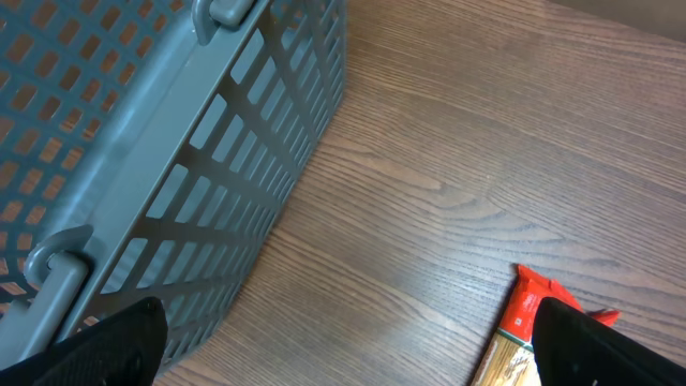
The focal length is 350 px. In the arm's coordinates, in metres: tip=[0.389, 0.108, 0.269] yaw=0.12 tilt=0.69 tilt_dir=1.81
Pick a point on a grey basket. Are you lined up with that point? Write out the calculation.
Grey basket: pixel (167, 107)
Going straight down, the gripper lands at: (368, 286)
Gap right in the picture ~ -0.072 m
Gap up in the picture ~ 0.075 m
Picture right, in the arm's axes = (cos(yaw), sin(yaw)) = (cos(0.12), sin(0.12)) = (0.993, 0.120)
Picture up, in the arm's axes = (-sin(yaw), cos(yaw)) = (-0.120, 0.993)
Move = gap right * picture right + gap up * picture up = -0.072 * (0.993, 0.120) + 0.075 * (-0.120, 0.993) = (-0.080, 0.066) m
Goal = tip + move = (0.389, 0.108) + (-0.080, 0.066) = (0.309, 0.174) m
Distance to move = sqrt((-0.080)**2 + 0.066**2) = 0.104 m
Lined up (within 0.02 m)? 0.104 >= 0.02, so no
